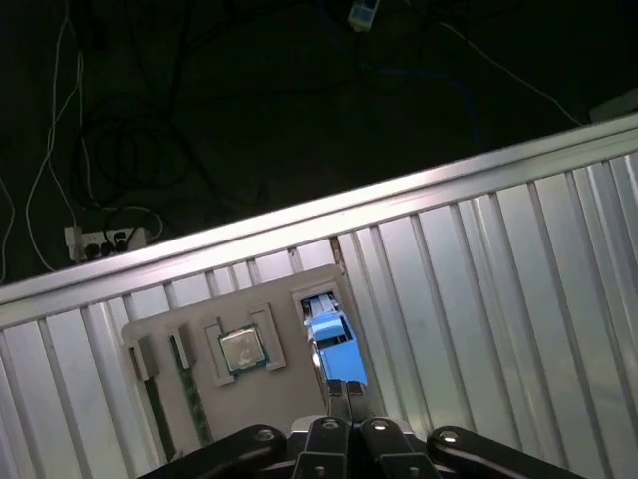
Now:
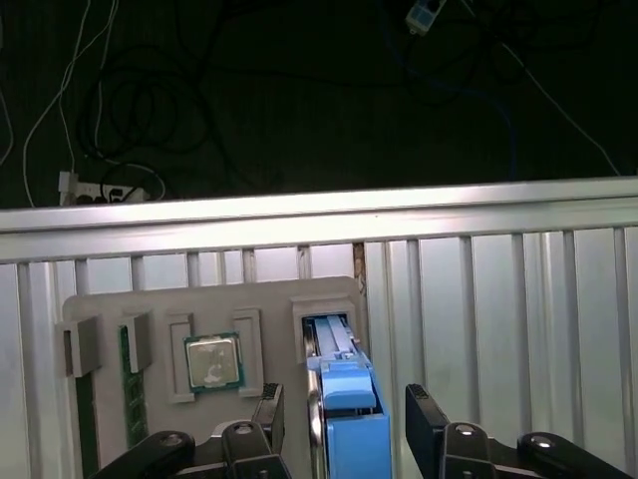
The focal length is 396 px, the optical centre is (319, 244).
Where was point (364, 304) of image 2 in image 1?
[347, 282]
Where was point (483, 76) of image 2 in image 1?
[431, 56]
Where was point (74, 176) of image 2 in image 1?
[77, 229]
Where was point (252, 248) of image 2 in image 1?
[253, 258]
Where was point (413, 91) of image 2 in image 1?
[369, 84]
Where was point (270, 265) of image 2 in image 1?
[270, 268]
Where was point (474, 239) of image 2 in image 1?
[420, 214]
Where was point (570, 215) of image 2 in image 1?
[492, 179]
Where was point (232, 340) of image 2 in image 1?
[253, 330]
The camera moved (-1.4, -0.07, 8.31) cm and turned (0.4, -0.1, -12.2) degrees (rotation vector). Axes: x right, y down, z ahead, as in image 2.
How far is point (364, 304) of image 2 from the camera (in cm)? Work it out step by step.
Same point in image 1: (347, 282)
Lens distortion: small
With the camera's turn undone = (347, 282) rotated by (-0.4, 0.1, 12.2) degrees = (339, 290)
Disparity in x = 339 − 364 = -25 px
Pixels from centre = 339 − 319 = 20 px
Depth = (focal length × move right − pixels from centre × move ahead) / disparity = (396 × (-1.4) − 20 × 8.31) / (-25) = (-554.4 − 166.2) / (-25) = -720.6 / (-25) = 28.8 cm
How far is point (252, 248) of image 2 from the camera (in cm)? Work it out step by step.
Same point in image 1: (253, 258)
Lens distortion: small
With the camera's turn undone = (253, 258) rotated by (-0.4, 0.1, 12.2) degrees = (252, 247)
Disparity in y = 247 − 248 = -1 px, too small to triangulate
Depth by eye ≈ 28.5 cm
